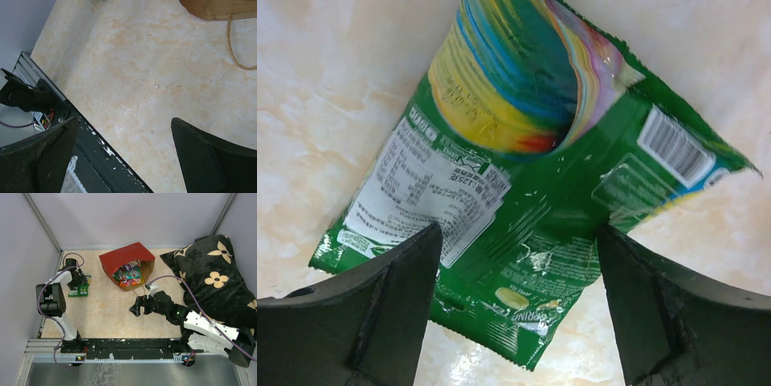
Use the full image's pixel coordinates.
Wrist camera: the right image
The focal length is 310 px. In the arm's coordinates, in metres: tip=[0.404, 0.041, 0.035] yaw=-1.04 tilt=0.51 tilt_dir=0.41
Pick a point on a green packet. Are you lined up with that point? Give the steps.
Green packet: at (530, 202)
Going straight down, the gripper lands at: (520, 234)
Error right in the image: about 0.004 m
Error up in the image: about 0.020 m
Image right, in the arm's axes = (cos(yaw), sin(yaw)) = (cos(-1.04), sin(-1.04)) = (0.506, -0.862)
Image up, in the arm's axes = (-sin(yaw), cos(yaw)) = (0.862, 0.506)
Move = error right * image right + error up * image up = 0.004 * (0.506, -0.862) + 0.020 * (0.862, 0.506) = (0.019, 0.007) m
New position = tip + move = (0.404, 0.041) + (0.019, 0.007) = (0.423, 0.048) m
Distance to move = sqrt(0.019^2 + 0.007^2) = 0.02025 m
Lined up (within 0.02 m)? 0.02025 >= 0.02, so no
